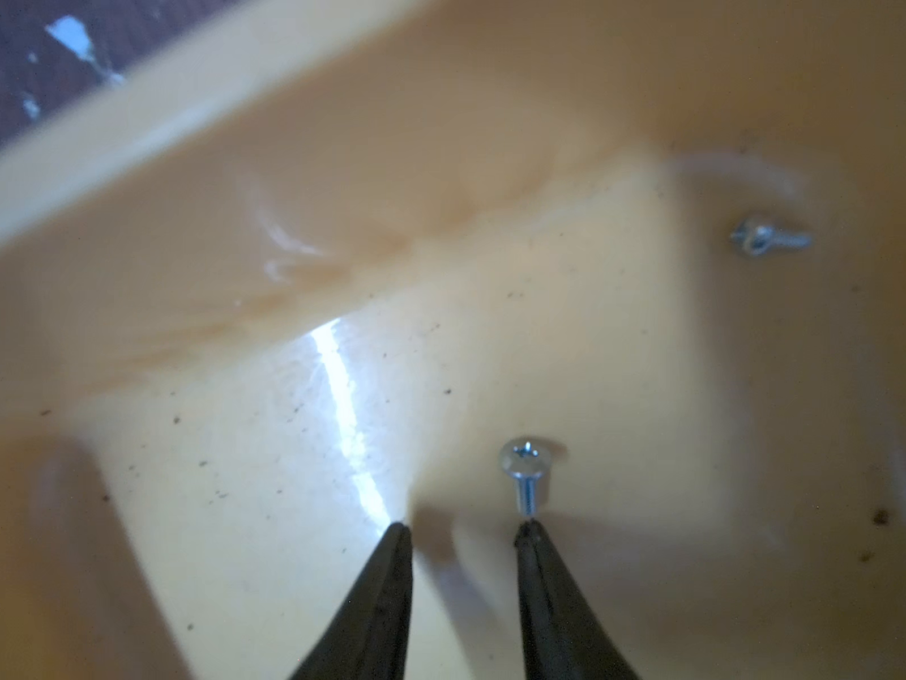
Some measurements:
* **left or right from the gripper to the small silver screw seen at (524, 461):** Right.
* **the small silver screw seen at (524, 461) approach depth from the gripper tips:** 1cm.
* **the small silver screw seen at (524, 461) vertical alignment error from the gripper's centerline, hand camera:** 2cm up.
